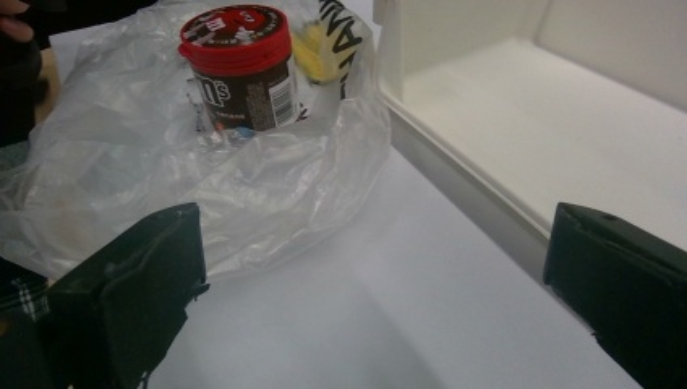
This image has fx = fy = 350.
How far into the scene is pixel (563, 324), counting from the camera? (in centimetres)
Around 15.9 cm
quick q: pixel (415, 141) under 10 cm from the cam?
No
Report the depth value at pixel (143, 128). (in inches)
Around 7.9 in
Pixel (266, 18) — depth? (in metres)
Around 0.209 m
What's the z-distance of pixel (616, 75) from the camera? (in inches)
Around 11.3 in
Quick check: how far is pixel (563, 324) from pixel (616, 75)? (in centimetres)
Around 23.9 cm
